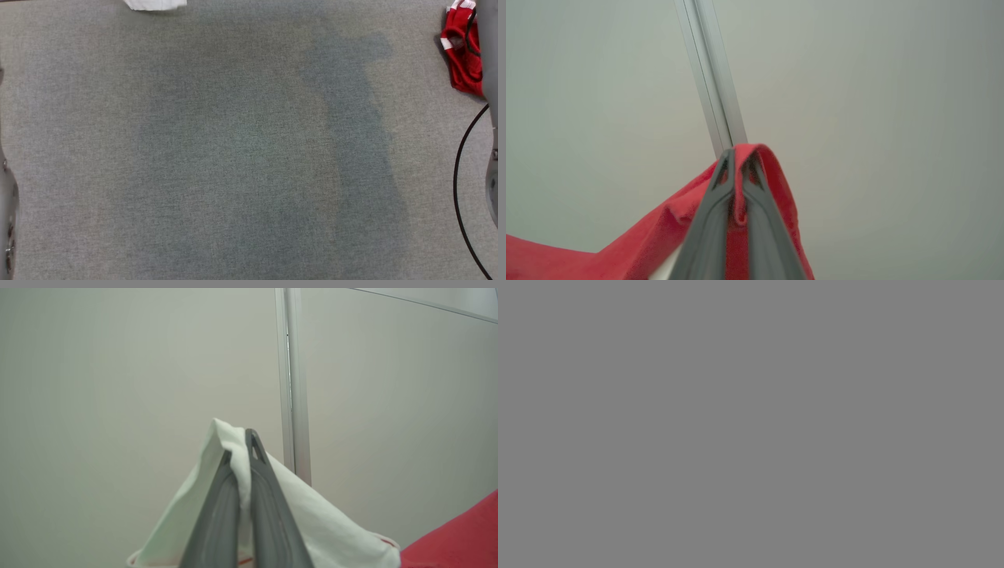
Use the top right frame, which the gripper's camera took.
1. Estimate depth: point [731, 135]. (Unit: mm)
That's 441 mm.
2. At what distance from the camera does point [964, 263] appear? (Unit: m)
It's 0.406 m away.
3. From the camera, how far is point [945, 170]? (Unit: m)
It's about 0.395 m away.
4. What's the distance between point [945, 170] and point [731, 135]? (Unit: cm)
About 38.0 cm, straight-line.
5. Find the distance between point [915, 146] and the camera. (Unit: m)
Depth: 0.397 m.
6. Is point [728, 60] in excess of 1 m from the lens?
No.
